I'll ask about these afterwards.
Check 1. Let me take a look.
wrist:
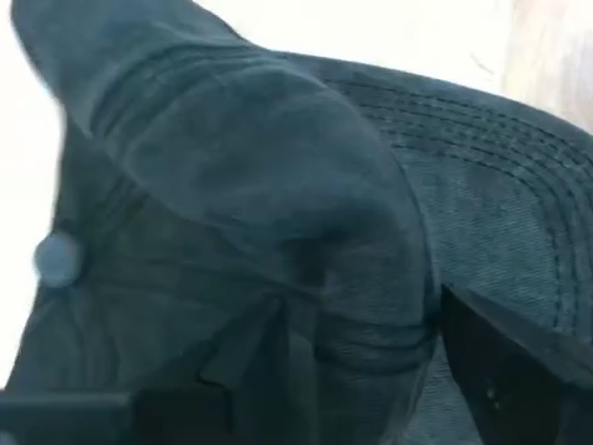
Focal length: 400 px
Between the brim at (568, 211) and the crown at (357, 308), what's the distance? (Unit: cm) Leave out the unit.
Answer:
7.2
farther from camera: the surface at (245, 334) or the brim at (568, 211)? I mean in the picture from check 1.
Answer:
brim at (568, 211)
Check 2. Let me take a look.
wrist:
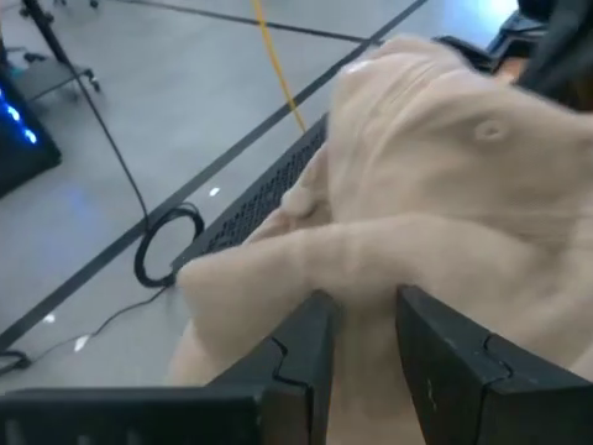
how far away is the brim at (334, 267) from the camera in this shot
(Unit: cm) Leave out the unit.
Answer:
12.4
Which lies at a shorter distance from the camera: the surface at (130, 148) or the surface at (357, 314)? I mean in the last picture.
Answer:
surface at (357, 314)
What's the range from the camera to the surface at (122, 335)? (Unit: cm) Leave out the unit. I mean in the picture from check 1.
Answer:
12.0
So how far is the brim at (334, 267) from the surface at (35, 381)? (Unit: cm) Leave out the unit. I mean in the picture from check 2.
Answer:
144.2
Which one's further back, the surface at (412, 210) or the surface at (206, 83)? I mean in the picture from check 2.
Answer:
surface at (206, 83)
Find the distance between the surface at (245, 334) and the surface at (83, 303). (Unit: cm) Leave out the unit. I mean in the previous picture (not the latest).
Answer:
7.5
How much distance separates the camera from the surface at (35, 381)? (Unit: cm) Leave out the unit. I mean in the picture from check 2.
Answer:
123.8
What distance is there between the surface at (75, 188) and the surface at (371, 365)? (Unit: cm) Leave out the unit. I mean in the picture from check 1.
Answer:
10.7
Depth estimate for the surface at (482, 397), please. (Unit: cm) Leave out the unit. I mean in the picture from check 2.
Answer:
5.6
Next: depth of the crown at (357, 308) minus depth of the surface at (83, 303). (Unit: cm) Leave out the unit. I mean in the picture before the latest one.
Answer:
-3.3
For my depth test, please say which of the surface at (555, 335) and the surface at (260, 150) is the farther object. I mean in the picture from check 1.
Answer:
surface at (260, 150)
